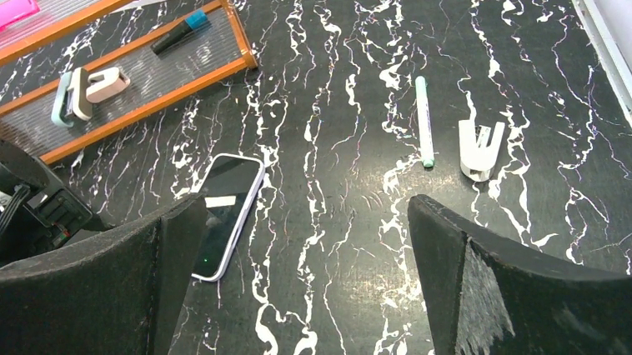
The phone at x=236, y=172 lies ahead of the gripper tips, along the gripper axis, by 19.2 centimeters.
The off-center distance of the white clip at x=479, y=154 from the gripper centerline is 16.6 centimeters to the right.
Laterally, the phone at x=236, y=172 lies away from the gripper tips by 9.8 centimeters to the left.
In the pointing direction, the distance still to close between the jaws and the white clip at x=479, y=154 is 15.2 centimeters.
